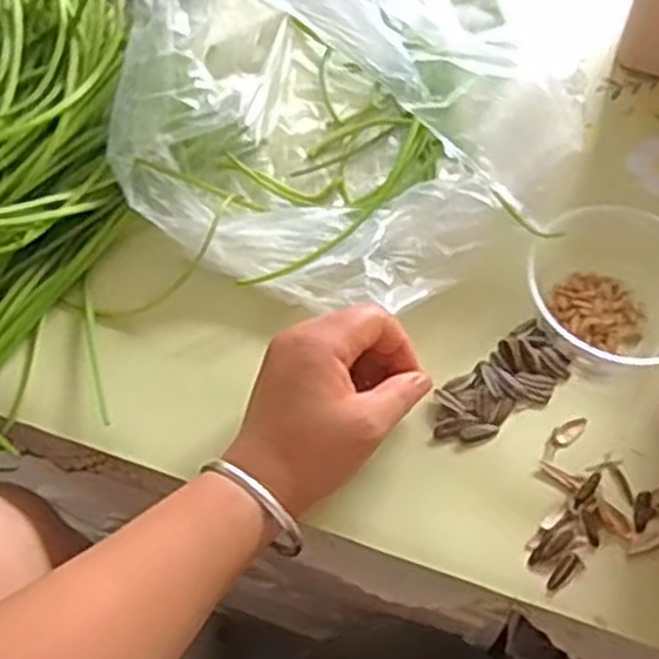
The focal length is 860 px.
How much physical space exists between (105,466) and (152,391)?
5.7 cm

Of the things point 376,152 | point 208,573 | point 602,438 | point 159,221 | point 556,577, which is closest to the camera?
point 208,573

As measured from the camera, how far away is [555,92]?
532 mm

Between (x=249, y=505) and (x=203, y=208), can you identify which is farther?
(x=203, y=208)

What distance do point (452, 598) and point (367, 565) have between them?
0.052 m

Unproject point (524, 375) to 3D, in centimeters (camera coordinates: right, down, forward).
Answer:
(11.4, 2.7, 49.9)

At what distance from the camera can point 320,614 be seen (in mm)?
701

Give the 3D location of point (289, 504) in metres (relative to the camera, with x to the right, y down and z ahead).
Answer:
(-0.020, 0.087, 0.420)

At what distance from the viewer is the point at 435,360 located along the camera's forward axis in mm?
508

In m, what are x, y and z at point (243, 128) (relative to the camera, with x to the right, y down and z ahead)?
(-0.056, -0.130, 0.566)

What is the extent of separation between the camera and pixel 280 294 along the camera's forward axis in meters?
0.523

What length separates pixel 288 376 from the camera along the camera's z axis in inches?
16.64

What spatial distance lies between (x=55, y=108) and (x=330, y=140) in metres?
0.183

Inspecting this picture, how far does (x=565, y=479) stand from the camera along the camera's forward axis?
0.462 meters

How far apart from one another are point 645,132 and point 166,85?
1.087ft

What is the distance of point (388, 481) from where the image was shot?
0.471m

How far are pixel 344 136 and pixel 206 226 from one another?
0.135m

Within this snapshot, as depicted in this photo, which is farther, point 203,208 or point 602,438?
point 203,208

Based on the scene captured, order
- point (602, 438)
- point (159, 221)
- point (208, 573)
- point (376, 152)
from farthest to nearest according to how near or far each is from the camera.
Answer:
point (376, 152), point (159, 221), point (602, 438), point (208, 573)

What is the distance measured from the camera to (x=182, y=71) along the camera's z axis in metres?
0.562

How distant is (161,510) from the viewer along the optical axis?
15.70 inches

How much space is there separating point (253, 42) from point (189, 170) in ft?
0.408

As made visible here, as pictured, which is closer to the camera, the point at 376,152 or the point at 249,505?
the point at 249,505
